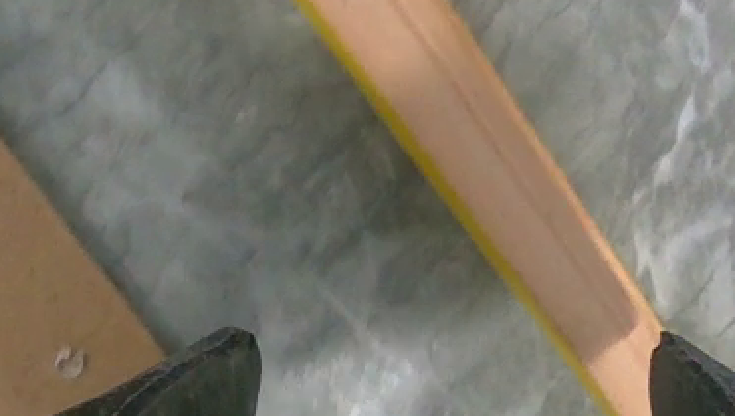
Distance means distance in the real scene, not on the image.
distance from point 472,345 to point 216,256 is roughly 5.3 centimeters
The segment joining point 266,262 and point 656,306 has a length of 8.4 centimeters.
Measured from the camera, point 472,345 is 17.1 centimeters away.
